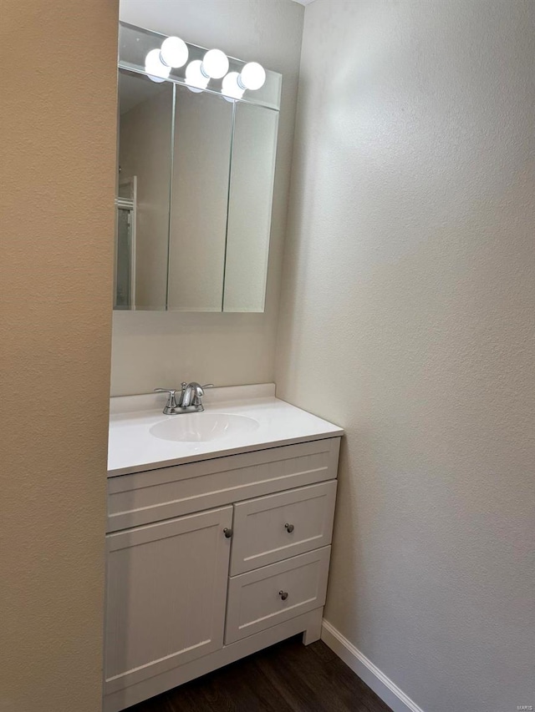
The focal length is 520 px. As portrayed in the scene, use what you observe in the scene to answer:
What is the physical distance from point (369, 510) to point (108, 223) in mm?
1305

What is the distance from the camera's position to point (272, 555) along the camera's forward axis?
5.95 ft

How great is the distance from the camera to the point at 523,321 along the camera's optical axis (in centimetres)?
134

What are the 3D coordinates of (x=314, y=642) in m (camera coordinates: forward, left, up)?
(2.03, -0.18, -1.11)

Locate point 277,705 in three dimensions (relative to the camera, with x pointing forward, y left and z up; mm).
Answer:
(1729, -32, -1156)

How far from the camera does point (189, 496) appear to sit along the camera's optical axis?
5.20 ft

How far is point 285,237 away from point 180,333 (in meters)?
0.60

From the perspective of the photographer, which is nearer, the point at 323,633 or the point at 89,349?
the point at 89,349

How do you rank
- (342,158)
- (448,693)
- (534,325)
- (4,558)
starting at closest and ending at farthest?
(4,558), (534,325), (448,693), (342,158)

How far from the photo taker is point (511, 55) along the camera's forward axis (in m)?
1.34

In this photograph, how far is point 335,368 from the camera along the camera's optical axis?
1961mm

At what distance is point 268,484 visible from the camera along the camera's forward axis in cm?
175

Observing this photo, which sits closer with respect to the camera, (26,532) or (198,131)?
(26,532)

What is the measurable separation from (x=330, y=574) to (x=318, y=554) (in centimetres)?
12

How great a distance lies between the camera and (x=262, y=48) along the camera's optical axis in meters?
2.01

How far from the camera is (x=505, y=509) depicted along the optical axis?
141 cm

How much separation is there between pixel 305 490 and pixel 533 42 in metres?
1.47

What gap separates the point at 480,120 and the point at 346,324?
77 cm

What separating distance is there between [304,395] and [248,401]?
0.26m

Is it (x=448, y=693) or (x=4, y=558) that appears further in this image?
(x=448, y=693)

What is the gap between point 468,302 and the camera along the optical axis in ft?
4.82

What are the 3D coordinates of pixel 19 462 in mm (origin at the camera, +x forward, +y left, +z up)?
(1044, 494, -211)

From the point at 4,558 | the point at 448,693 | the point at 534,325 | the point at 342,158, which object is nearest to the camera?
the point at 4,558
